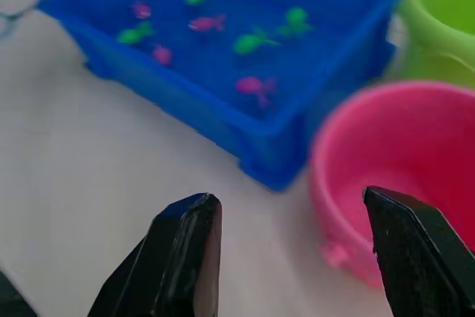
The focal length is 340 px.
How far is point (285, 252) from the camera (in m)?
0.248
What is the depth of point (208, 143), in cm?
30.0
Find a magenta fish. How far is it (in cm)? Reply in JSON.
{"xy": [142, 9], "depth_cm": 37.1}
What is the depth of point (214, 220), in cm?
8.1
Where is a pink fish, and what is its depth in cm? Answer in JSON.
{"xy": [203, 24], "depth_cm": 35.1}
